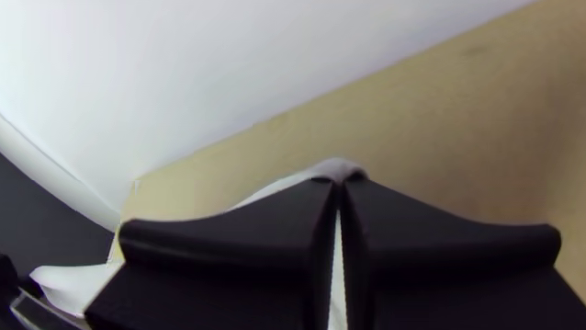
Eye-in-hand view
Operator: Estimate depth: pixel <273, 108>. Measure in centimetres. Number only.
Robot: 53.0
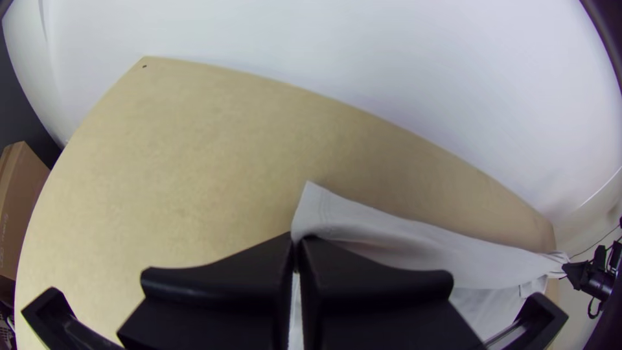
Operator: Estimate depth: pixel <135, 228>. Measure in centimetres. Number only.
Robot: 14.4
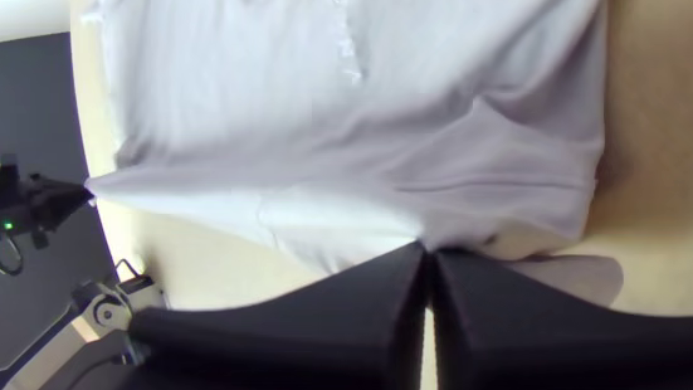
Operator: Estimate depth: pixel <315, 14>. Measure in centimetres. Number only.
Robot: 22.7
